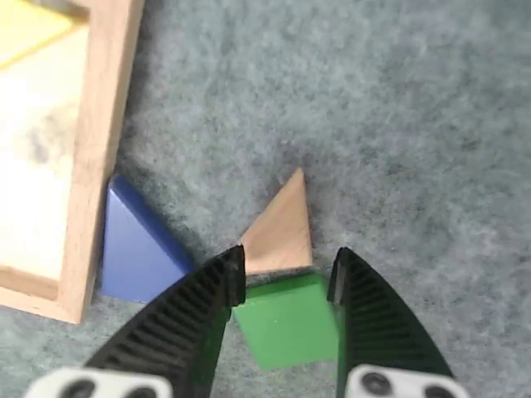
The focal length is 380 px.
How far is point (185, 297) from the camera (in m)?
0.10
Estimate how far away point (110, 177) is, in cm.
12.0
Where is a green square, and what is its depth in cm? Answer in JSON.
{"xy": [286, 327], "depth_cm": 14.0}
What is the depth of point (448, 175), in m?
0.12
